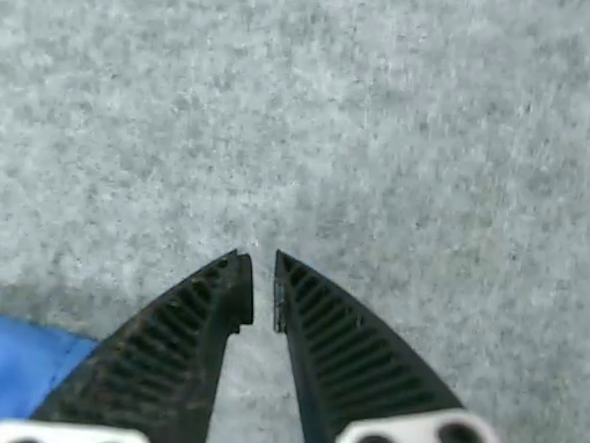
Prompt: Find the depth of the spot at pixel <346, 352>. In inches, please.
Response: about 3.9 in

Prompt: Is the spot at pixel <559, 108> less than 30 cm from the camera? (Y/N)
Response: Y

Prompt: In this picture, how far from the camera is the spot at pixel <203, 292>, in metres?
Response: about 0.118 m

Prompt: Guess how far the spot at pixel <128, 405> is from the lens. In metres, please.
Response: about 0.085 m

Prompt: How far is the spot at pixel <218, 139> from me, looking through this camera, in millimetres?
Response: about 149 mm

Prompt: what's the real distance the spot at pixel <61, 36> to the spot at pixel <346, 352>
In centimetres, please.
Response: about 11.3 cm

